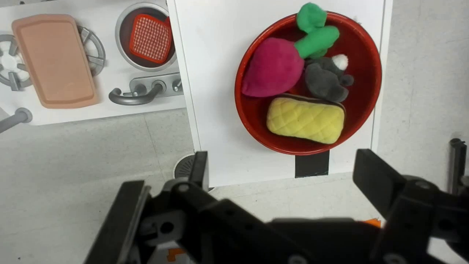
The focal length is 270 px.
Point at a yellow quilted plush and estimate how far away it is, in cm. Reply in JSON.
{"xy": [305, 119], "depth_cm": 29.3}
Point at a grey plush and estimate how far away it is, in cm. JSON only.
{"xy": [325, 80], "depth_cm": 28.9}
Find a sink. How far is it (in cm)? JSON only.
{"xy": [126, 39], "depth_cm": 65.9}
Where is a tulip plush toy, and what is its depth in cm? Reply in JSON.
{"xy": [274, 68], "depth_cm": 27.6}
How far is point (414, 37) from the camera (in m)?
1.140
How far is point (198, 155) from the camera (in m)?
0.148
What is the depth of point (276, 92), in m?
0.294
